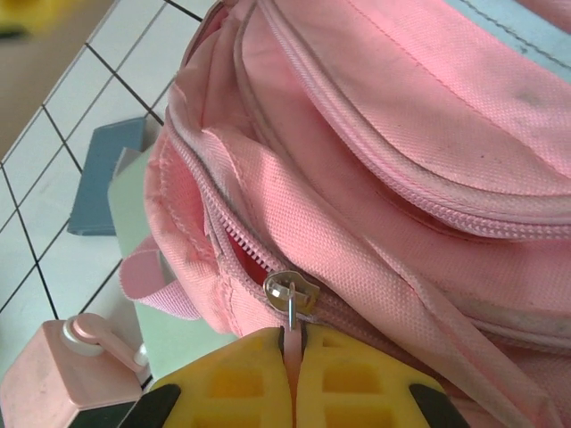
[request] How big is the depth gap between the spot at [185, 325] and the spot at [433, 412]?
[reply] approx. 14.1 centimetres
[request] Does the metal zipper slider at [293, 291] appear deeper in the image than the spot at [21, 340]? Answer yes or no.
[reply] no
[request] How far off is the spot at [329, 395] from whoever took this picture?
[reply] approx. 6.0 centimetres
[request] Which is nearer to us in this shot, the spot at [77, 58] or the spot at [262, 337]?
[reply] the spot at [262, 337]
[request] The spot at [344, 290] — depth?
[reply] approx. 9.7 centimetres
